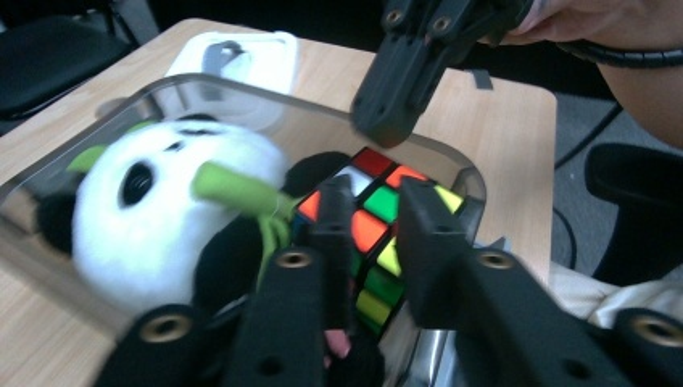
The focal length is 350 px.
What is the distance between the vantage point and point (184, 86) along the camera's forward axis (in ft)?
0.915

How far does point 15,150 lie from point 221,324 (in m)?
0.490

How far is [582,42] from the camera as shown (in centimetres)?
20.4

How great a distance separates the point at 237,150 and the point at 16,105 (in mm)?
891

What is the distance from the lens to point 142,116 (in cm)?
26.1

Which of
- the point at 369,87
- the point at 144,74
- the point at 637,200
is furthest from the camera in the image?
the point at 144,74

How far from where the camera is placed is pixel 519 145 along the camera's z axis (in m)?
0.394

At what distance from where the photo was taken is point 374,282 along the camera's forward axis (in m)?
0.137

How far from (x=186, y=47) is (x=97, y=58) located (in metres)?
0.534

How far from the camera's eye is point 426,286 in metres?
0.079

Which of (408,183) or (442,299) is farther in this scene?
(408,183)

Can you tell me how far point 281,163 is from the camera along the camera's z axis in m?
0.237

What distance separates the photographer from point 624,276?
0.460 m

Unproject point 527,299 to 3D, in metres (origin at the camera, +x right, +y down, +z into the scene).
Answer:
(0.032, 0.018, 0.060)

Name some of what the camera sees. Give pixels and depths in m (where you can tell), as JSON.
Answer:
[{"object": "panda", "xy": [152, 218], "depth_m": 0.184}, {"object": "bin", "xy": [242, 92]}, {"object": "puzzle cube", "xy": [371, 234], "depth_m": 0.136}]

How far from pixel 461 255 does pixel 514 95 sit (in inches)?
17.69

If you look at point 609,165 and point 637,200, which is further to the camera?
point 609,165

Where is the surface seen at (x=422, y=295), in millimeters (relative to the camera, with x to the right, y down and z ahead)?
(18, 23, 79)
